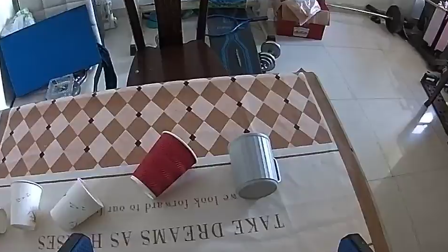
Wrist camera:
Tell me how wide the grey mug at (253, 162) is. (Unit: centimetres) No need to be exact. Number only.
8

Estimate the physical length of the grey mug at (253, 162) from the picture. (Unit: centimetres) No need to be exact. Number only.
12

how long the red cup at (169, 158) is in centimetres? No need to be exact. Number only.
11

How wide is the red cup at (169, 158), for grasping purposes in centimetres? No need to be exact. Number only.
7

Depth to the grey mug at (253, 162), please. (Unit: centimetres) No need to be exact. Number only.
52

